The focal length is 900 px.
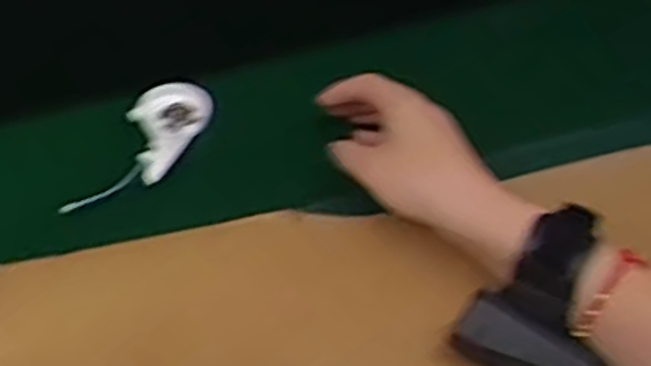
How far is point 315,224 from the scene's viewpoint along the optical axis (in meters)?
0.569

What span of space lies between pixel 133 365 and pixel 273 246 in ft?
0.374

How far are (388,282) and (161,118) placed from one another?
20.6 centimetres

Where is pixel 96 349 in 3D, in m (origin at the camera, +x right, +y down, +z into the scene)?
(-0.128, 0.093, 0.500)

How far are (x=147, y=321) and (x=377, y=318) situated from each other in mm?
134

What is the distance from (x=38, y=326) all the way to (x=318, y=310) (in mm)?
160

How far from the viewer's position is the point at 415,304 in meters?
0.533

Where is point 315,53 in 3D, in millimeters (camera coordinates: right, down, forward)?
(-14, -173, 1204)

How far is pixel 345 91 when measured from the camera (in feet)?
1.936

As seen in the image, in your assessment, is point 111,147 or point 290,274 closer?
point 290,274

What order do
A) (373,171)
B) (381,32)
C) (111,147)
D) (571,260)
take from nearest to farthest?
(571,260) → (373,171) → (111,147) → (381,32)

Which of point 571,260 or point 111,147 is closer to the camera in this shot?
point 571,260

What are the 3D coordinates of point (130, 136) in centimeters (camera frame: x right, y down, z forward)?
(-13.3, -3.1, 61.1)

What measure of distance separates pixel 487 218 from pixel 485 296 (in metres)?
0.046

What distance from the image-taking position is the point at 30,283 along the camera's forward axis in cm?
53.1

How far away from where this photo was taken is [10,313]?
1.690 ft

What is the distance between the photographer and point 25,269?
1.775ft

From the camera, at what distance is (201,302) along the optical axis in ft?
1.739

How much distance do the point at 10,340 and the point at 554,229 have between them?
0.307 m

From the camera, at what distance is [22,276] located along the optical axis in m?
0.537

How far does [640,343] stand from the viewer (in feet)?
1.549

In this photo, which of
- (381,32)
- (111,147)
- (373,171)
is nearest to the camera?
(373,171)

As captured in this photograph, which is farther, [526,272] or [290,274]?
[290,274]
